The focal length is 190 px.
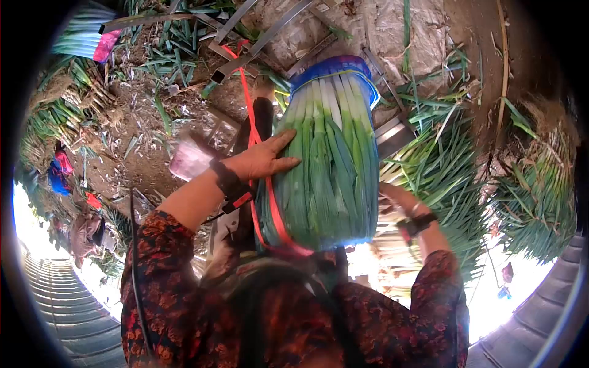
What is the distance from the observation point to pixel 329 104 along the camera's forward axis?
458 millimetres

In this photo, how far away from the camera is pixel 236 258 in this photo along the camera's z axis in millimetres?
395

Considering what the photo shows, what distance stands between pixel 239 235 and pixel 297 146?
0.24 metres

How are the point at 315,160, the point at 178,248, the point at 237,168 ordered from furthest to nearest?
1. the point at 315,160
2. the point at 237,168
3. the point at 178,248

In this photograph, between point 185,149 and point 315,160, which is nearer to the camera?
point 315,160

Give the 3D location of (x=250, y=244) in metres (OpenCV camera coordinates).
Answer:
(-0.119, 0.127, 0.414)

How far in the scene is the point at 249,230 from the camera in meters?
0.42

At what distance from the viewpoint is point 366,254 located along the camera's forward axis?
136.5 cm

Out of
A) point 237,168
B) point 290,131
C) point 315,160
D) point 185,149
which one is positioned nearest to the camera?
point 237,168

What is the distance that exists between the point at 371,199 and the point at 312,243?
0.15 metres

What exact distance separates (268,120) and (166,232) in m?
0.58

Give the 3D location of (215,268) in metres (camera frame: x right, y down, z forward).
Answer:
(-0.193, 0.178, 0.363)

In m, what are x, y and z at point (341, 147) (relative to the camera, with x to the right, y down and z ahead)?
(0.080, -0.084, 0.367)

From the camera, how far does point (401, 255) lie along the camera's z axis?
1.19m

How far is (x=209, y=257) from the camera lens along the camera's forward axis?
0.40 meters

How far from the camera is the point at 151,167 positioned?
3.176 ft

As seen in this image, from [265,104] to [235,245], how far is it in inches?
21.08

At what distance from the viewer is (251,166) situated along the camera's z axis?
320mm

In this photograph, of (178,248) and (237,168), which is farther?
(237,168)

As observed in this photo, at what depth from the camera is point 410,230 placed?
389 mm

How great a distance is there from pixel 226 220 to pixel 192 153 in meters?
0.39

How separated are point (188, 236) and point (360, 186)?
1.015 feet
